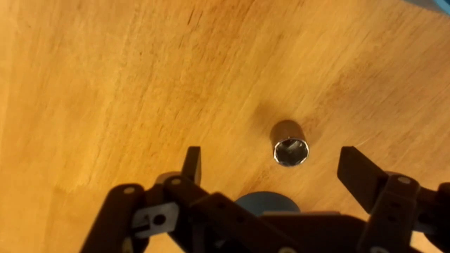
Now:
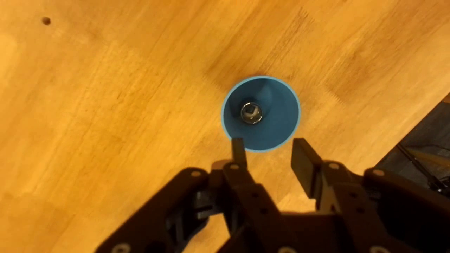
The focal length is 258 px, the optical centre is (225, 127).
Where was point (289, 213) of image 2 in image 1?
on the gripper
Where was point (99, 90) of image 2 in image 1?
[156, 11]
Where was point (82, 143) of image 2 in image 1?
[141, 108]
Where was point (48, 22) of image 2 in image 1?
out of view
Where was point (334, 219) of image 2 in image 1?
on the gripper
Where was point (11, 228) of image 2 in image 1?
[72, 230]
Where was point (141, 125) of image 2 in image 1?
[232, 68]
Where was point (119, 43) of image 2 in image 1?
out of view
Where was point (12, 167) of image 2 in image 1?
[54, 153]
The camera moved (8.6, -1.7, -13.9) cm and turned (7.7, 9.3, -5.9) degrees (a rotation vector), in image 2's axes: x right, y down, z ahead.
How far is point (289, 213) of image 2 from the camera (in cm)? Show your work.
In image 1: it moves with the camera, so can't triangulate
Estimated depth ≈ 9.8 cm
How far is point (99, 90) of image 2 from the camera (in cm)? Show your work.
In image 1: (156, 11)
Lens distortion: small
Without the rotation = (156, 11) rotated by (-7.7, -9.3, 5.9) degrees = (125, 37)
Shift in y = 37 - 90 = -53 px
Pixels from centre = 37 - 127 = -90 px
Depth = (focal length × move down - pixels from centre × move ahead) / shift = (258 × (-1.7) - (-90) × (-13.9)) / (-53) = (-438.6 - 1251) / (-53) = -1689.6 / (-53) = 31.9 cm
